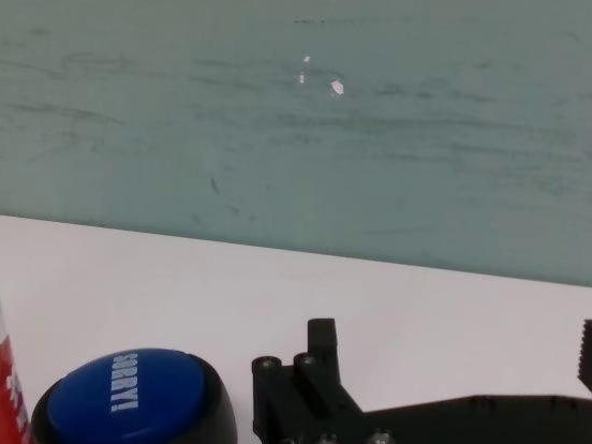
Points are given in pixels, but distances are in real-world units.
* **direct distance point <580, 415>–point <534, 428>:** 11 millimeters
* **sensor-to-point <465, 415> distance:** 116 millimeters
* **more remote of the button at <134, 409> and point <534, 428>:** the button at <134, 409>
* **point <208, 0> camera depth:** 453 millimeters
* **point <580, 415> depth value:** 117 millimeters
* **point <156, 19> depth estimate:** 475 millimeters
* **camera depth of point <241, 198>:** 500 millimeters
